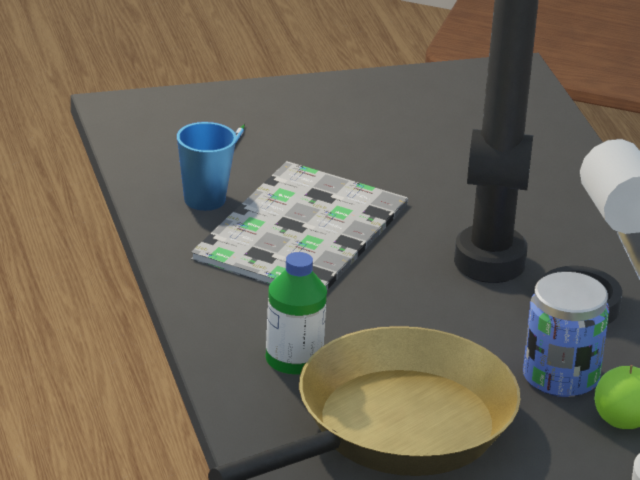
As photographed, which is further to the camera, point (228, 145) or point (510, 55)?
point (228, 145)

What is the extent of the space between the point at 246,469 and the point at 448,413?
0.299 m

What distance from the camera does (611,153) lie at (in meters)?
2.484

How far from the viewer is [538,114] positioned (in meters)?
3.403

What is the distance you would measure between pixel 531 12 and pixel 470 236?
0.308 meters

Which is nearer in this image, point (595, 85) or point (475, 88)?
point (475, 88)

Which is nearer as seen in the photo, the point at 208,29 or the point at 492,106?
the point at 492,106

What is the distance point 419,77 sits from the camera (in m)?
3.473

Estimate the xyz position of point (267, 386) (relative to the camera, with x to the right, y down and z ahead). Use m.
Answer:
(-0.058, 0.163, 2.850)

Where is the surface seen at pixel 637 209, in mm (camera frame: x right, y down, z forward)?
(305, -29, 2467)

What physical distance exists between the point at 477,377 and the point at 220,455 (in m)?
0.313

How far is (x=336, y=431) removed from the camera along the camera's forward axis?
9.117 ft

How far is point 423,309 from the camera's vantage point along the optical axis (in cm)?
299.6

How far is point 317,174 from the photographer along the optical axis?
3.223 m

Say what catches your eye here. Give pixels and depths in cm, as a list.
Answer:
- book [300, 224]: 312.1 cm
- bottle [295, 315]: 283.0 cm

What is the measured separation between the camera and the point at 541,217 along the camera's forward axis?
3182 millimetres

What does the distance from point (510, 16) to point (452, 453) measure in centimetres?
52.7

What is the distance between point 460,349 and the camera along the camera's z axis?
2.868m
